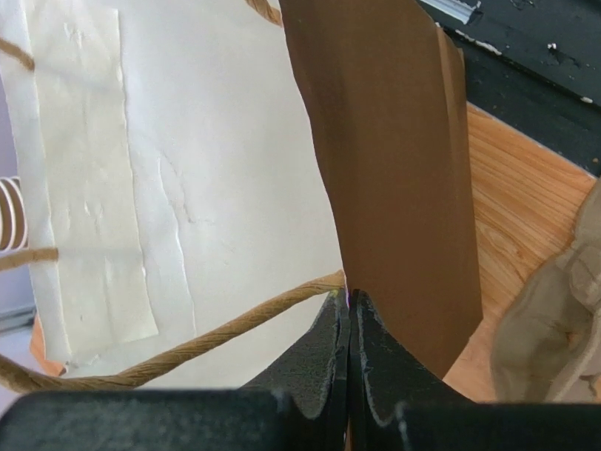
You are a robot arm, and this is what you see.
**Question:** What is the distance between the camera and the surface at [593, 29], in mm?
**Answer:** It's 298 mm away.

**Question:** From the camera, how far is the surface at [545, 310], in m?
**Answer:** 0.337 m.

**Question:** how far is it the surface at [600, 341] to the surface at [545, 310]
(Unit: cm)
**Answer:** It comes to 6.3 cm.

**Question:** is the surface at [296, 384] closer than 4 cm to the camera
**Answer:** no

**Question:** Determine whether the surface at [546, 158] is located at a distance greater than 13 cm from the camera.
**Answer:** yes

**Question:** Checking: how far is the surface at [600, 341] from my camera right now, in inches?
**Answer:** About 10.8 in from the camera.

